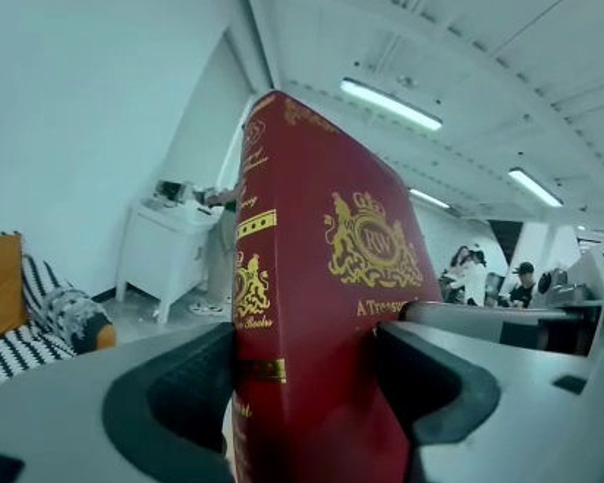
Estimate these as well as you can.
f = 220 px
how far away is pixel x=361, y=46 from the camera in this shot
Answer in metres.
I'd estimate 1.65 metres.

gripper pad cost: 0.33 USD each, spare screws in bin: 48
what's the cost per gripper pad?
Each gripper pad costs 0.33 USD.

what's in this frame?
A gripper with dark jaws is holding a red, gold-decorated book or book-shaped box upright in a bright white room with people in the background.

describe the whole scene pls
A wide-angle wrist view shows dark gripper jaws around a tall red volume with gold lettering and crests. Behind it is a white room with strip lights on the ceiling, a white table on the left and black-and-white patterned fabric near the left edge. A few people are visible in the background on the right.

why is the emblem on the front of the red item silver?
It isn't silver, the emblem is gold.

Please determine whether pixel x=104, y=223 is closer to the camera than the book near x=310, y=356.
No.

Calculate the distance from the book near x=310, y=356 to pixel x=129, y=246. Answer in metres.
I'd say 1.84 metres.

Which is closer to the camera if you compare pixel x=502, y=147 and pixel x=505, y=261?
Pixel x=502, y=147 is closer to the camera.

